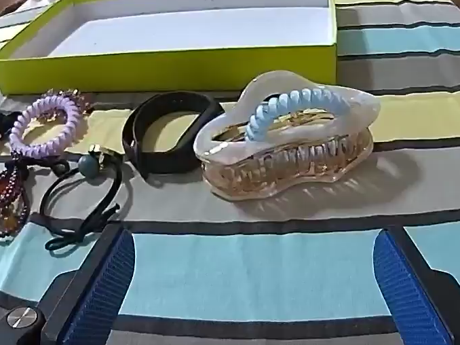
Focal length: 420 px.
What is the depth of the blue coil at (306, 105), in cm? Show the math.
Physical size ~ 4.4 cm
Edge pixels: (246, 125), (341, 95)
Apparent size = sqrt((341 - 246)**2 + (125 - 95)**2) = 100 px
Distance from the camera = focal length * physical size / apparent size = 420 * 4.4 / 100 = 18.5 cm
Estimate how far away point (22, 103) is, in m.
0.299
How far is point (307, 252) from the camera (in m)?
0.173
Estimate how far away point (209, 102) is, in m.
0.248
